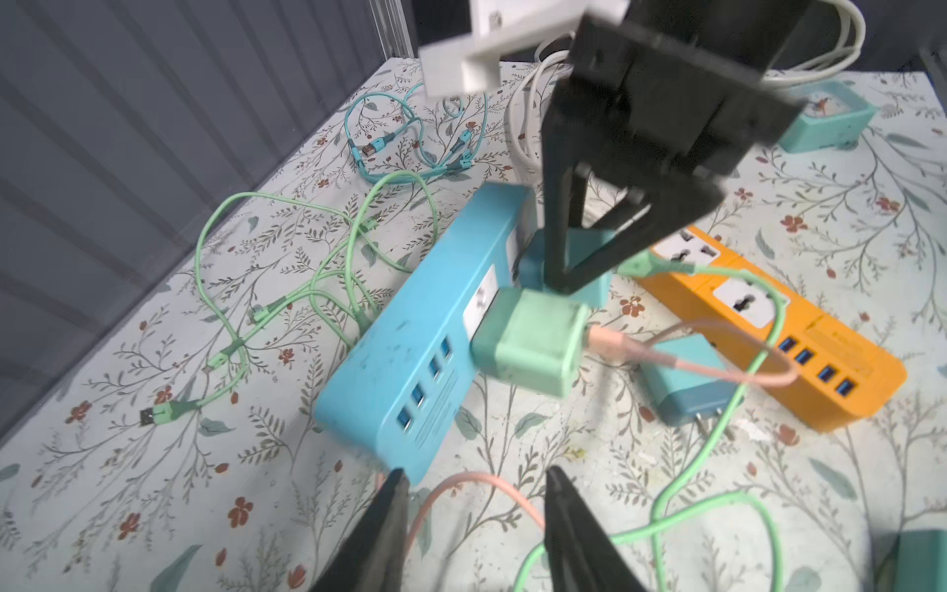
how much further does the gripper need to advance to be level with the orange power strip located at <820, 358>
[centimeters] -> 9.6 centimeters.
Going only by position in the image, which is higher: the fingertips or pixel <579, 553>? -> The fingertips.
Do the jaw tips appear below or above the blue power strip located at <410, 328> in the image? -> Below.
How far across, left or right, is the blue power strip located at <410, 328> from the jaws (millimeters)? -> Left by 26 millimeters.
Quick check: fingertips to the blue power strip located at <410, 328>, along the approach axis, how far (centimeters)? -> 5.5 centimeters.
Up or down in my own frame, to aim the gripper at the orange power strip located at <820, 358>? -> Down.
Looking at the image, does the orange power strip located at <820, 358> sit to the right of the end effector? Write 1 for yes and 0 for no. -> 1
